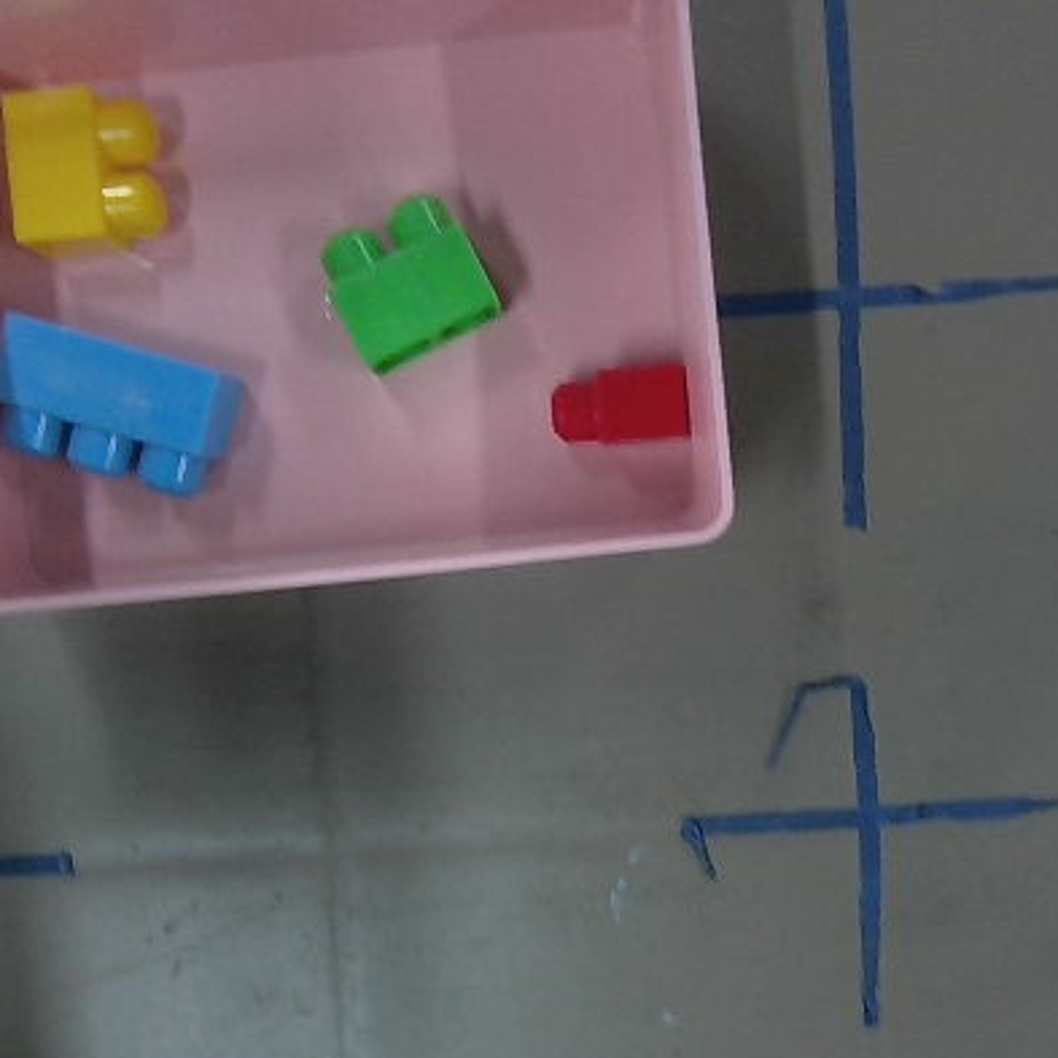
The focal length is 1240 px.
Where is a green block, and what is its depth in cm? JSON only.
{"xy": [413, 297], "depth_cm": 52.4}
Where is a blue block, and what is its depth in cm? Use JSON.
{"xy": [76, 397], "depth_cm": 52.6}
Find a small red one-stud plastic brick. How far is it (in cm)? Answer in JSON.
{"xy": [633, 405], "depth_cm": 53.1}
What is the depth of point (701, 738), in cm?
57.8
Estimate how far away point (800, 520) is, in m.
0.57
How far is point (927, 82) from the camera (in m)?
0.55
